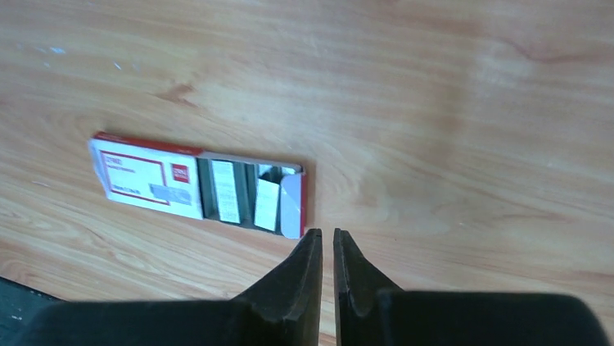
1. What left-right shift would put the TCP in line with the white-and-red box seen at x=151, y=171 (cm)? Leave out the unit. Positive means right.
-10
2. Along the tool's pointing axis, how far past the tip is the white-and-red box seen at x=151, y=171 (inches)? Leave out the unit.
2
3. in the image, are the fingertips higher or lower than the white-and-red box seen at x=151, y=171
lower
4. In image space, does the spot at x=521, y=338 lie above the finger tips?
no
